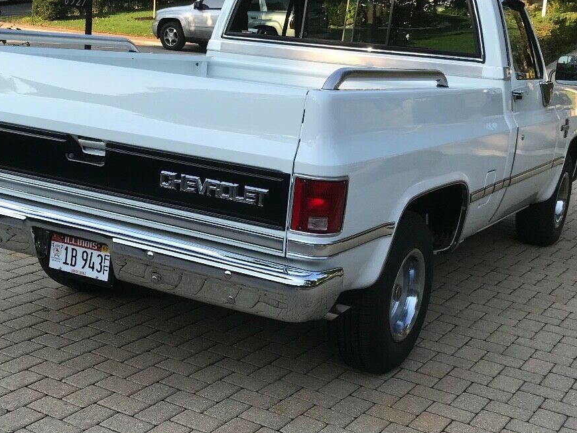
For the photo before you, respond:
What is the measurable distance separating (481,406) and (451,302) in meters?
1.66

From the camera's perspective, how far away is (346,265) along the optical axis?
406cm

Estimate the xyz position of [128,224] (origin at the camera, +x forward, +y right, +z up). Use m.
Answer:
(4.24, -0.74, -0.04)

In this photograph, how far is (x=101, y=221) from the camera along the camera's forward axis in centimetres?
430

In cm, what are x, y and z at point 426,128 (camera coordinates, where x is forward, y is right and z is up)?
(457, 69, 43)

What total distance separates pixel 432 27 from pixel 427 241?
1.67 meters

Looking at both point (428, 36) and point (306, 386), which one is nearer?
point (306, 386)

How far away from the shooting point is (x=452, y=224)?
5279 millimetres

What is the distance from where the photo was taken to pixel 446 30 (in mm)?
5869

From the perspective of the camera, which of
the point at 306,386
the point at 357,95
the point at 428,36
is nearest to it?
the point at 357,95

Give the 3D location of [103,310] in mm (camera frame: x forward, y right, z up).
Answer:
(5605, -1136, -579)

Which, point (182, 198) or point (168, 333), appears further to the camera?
point (168, 333)

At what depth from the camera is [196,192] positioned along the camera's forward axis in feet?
13.2

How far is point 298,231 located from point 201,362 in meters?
1.41

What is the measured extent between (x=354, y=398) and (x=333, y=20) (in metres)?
2.71

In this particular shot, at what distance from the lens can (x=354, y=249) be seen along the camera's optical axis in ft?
13.4

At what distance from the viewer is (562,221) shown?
26.4ft

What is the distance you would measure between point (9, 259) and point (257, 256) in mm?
3066

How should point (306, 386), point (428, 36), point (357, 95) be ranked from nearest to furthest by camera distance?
point (357, 95), point (306, 386), point (428, 36)

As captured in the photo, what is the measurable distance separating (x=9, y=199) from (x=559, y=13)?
26186 mm

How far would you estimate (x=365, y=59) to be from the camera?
5.97m

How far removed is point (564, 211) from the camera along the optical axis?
8.06 m

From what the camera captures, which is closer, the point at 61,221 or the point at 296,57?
the point at 61,221
